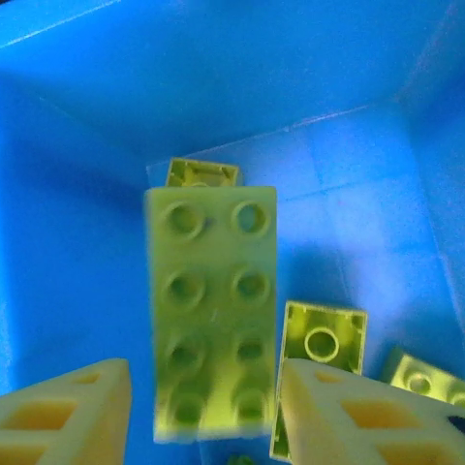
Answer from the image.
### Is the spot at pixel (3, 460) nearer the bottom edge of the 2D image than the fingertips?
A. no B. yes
B. yes

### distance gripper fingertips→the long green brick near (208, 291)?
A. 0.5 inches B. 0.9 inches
B. 0.9 inches

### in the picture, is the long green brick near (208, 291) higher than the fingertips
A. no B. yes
B. yes

